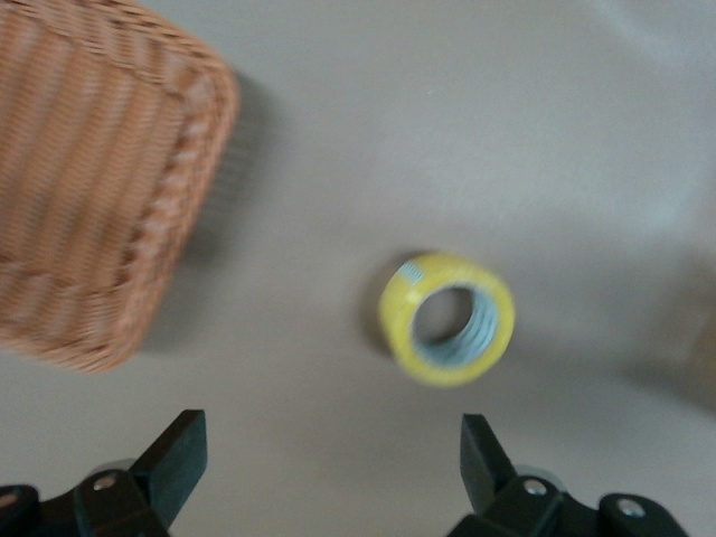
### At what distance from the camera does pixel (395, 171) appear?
It's 37.0 centimeters away.

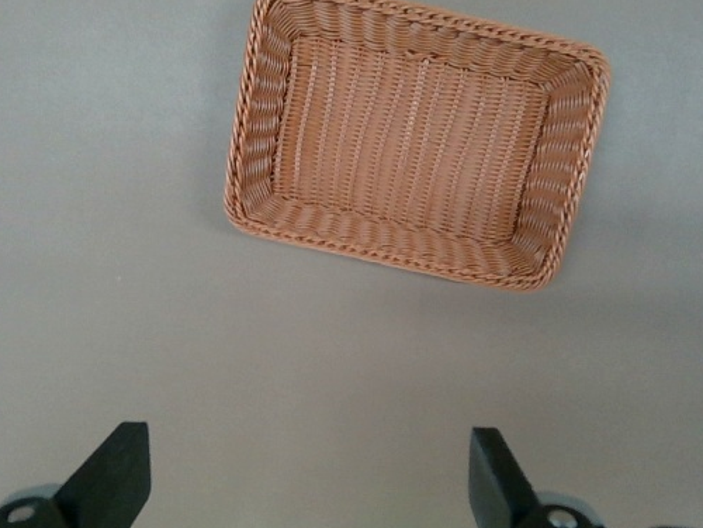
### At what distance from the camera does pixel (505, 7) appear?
It's 55.4 centimeters away.

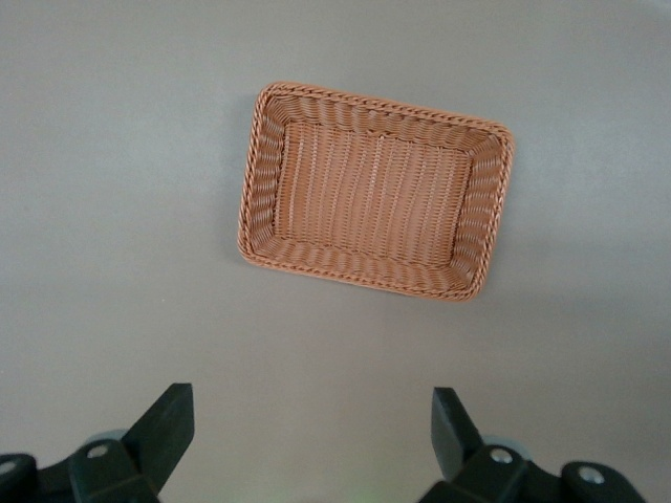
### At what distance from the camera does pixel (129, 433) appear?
It's 11.6 centimeters away.

